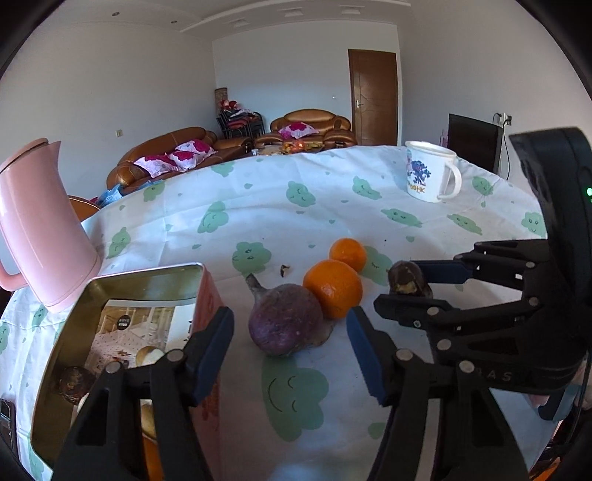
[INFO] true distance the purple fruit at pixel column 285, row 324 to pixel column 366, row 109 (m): 4.38
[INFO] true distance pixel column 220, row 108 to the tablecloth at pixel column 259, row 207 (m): 4.21
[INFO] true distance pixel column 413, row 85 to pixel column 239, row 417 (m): 4.10
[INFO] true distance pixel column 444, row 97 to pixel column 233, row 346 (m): 3.07
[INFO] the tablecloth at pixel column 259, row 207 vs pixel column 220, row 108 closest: tablecloth at pixel column 259, row 207
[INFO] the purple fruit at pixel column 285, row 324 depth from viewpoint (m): 0.13
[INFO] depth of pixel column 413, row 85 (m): 2.43
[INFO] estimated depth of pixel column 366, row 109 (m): 3.33
